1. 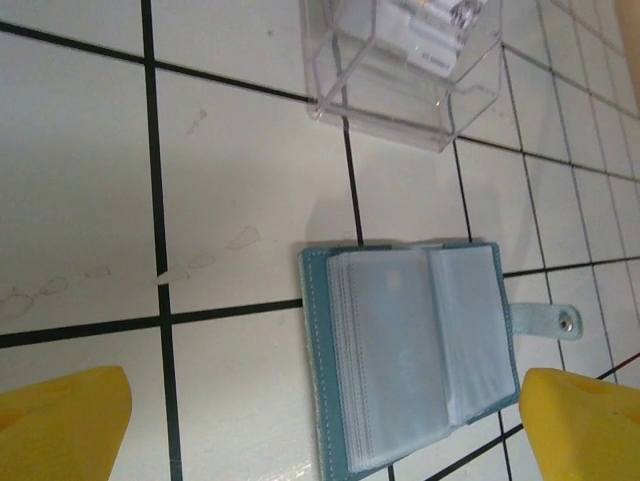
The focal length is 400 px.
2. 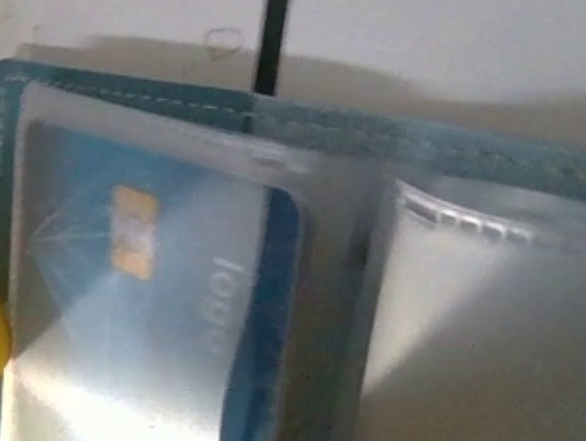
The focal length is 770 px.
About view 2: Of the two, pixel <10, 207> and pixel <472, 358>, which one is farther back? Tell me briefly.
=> Comparing how far pixel <10, 207> and pixel <472, 358> are from the camera, the farther is pixel <10, 207>.
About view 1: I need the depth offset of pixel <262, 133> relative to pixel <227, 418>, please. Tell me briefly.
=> From the viewpoint, pixel <262, 133> is farther than pixel <227, 418> by approximately 0.031 m.
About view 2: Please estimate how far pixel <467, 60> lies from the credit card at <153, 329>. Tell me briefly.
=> Pixel <467, 60> and the credit card at <153, 329> are 0.053 m apart.
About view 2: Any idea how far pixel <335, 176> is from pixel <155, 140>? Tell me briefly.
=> In the real scene, pixel <335, 176> and pixel <155, 140> are separated by 0.027 m, point to point.
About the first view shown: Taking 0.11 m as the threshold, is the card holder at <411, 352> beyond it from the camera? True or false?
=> true
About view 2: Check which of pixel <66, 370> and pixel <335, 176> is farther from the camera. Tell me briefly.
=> Of pixel <66, 370> and pixel <335, 176>, the more remote from the camera is pixel <66, 370>.
